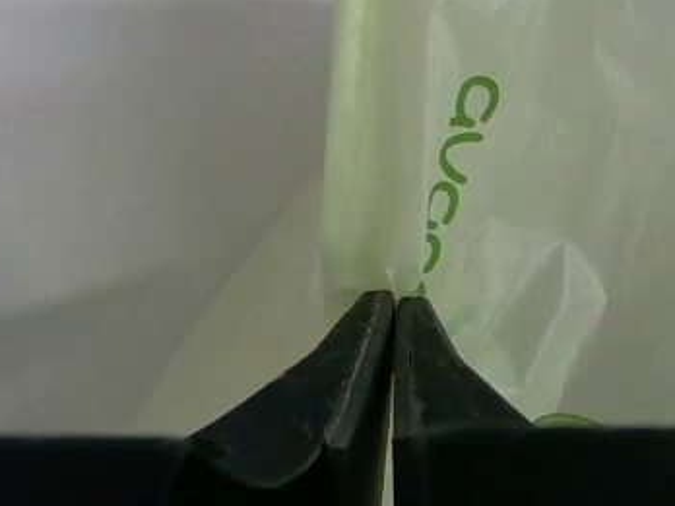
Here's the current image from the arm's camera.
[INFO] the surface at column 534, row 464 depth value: 3 cm
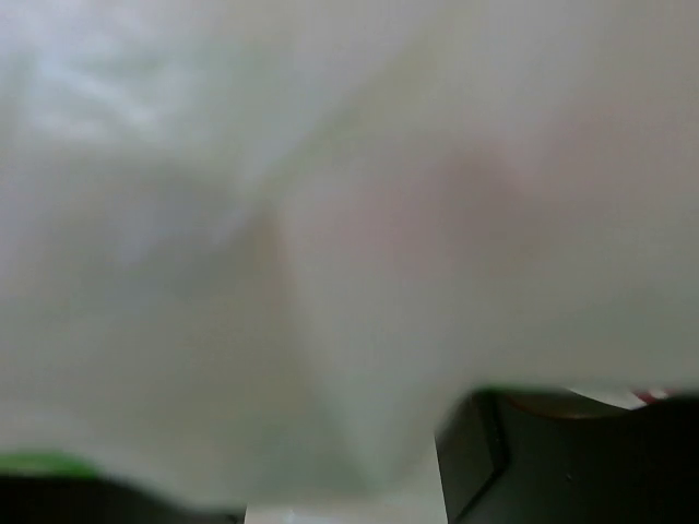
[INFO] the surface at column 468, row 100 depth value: 18 cm
